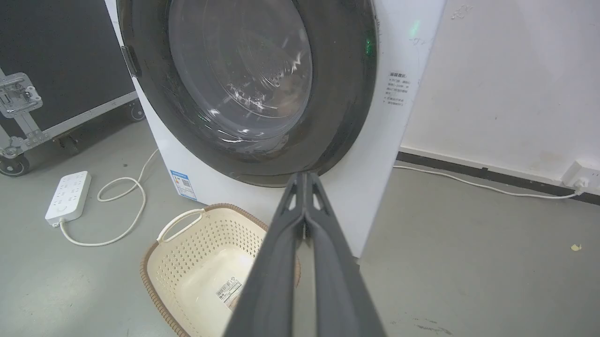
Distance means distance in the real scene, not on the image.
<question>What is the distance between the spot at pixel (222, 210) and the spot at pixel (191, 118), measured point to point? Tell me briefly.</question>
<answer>approx 23.3 cm</answer>
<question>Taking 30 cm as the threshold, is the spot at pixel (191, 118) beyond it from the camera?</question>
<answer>Yes.</answer>
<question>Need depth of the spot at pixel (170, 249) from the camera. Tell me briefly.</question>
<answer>Approximately 51.6 cm.</answer>
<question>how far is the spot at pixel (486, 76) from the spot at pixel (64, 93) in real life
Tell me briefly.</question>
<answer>Somewhere around 152.4 cm.</answer>
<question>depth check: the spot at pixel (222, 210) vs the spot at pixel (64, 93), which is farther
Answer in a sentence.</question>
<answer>I'd go with the spot at pixel (64, 93).</answer>
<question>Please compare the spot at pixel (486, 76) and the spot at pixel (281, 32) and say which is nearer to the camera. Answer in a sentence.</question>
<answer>The spot at pixel (281, 32) is the nearer one.</answer>
